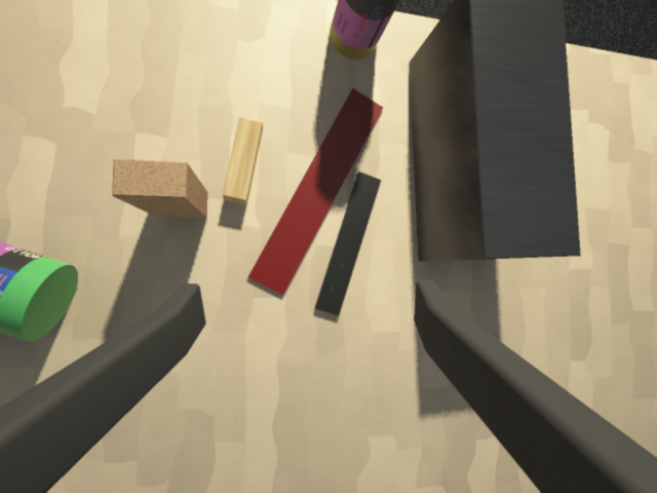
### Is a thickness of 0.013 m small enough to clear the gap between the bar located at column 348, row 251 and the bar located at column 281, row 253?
No.

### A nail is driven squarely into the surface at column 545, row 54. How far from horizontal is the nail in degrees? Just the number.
90

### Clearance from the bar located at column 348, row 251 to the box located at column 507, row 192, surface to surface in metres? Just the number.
0.032

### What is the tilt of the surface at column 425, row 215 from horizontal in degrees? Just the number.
90

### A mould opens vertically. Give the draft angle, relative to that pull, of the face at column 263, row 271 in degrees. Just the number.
90

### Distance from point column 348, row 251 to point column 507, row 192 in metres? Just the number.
0.126

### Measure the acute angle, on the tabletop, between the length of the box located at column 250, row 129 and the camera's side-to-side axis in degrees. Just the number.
79

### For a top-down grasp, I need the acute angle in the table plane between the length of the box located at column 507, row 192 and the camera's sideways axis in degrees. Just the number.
88

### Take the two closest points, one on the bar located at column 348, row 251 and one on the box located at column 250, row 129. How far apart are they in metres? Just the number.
0.079

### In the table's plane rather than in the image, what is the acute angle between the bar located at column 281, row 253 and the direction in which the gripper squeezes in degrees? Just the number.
61

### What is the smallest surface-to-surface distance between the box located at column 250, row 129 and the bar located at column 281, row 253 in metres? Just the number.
0.028

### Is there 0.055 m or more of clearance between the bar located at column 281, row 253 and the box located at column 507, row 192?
No.

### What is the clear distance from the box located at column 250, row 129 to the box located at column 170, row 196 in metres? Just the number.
0.013

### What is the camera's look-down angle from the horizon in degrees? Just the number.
79

